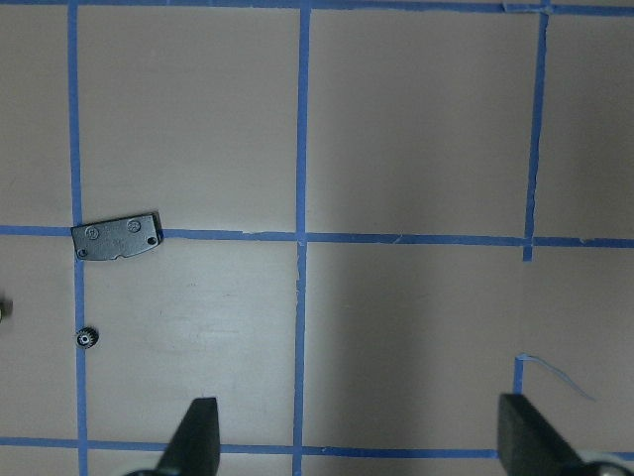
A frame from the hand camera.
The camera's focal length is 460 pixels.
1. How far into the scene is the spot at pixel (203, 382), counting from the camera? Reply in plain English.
The camera's distance to the spot at pixel (203, 382) comes out to 20.0 inches.
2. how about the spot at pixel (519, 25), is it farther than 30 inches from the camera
No
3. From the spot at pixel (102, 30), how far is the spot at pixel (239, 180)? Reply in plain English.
The actual distance between the spot at pixel (102, 30) and the spot at pixel (239, 180) is close to 8.2 inches.
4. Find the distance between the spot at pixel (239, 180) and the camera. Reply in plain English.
The spot at pixel (239, 180) lies at roughly 19.2 inches from the camera.
